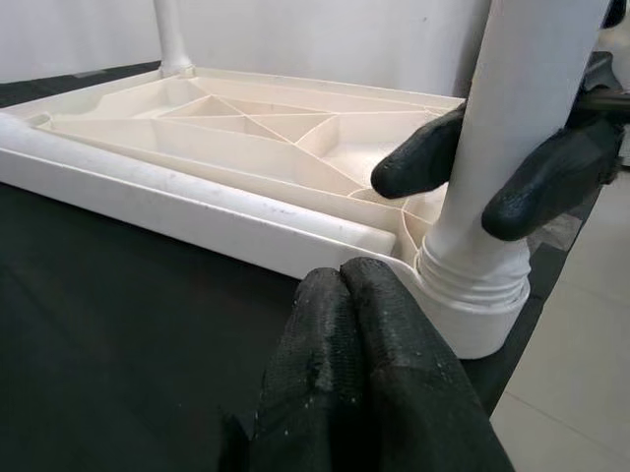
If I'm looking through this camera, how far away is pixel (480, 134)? Approx. 15.6 centimetres
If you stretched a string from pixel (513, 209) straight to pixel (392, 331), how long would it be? Approx. 8.5 centimetres
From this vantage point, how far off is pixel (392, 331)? Approx. 6.5 centimetres
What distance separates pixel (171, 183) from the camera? Approx. 24.5 centimetres
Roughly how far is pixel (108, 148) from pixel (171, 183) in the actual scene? Approx. 7.0 centimetres
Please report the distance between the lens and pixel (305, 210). Approx. 22.1 centimetres
